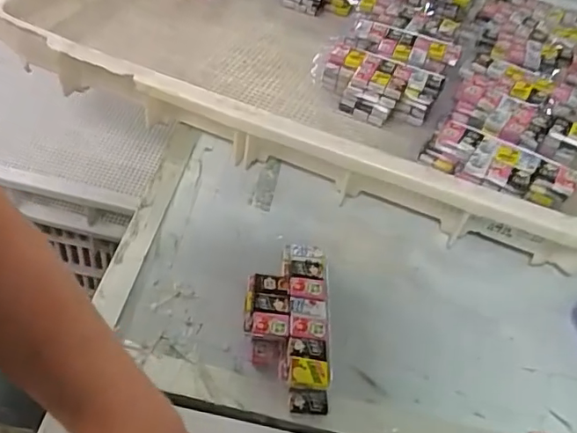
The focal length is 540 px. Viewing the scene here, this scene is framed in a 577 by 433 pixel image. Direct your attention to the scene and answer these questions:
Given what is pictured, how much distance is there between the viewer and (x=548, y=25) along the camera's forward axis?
26.67 inches

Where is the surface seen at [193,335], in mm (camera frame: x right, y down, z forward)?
(-70, 86, 389)

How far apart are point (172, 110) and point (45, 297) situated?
0.278 meters

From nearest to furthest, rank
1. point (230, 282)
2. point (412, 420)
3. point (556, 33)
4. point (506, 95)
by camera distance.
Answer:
point (412, 420), point (230, 282), point (506, 95), point (556, 33)

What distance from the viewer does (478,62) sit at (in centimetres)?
58.6

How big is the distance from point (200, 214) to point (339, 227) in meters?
0.123

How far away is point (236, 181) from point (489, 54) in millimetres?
321

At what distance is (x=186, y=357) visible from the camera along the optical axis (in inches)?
14.80

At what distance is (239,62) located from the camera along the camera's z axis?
0.611 metres

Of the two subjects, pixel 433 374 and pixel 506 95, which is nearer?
pixel 433 374

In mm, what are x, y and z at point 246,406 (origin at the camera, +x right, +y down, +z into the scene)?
(-28, 125, 357)

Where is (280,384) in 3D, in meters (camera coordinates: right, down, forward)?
(-0.006, 0.114, 0.369)

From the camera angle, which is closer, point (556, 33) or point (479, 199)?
point (479, 199)

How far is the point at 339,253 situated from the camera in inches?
18.36

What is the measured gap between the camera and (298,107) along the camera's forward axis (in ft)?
1.886

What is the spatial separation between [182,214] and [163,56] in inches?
9.40

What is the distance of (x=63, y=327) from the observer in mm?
268

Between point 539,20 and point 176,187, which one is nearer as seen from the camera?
point 176,187

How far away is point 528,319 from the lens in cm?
44.7

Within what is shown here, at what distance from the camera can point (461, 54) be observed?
59.2 cm

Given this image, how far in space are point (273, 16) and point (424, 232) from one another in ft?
1.200

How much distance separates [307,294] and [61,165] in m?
0.533

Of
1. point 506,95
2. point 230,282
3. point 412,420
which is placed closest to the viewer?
point 412,420
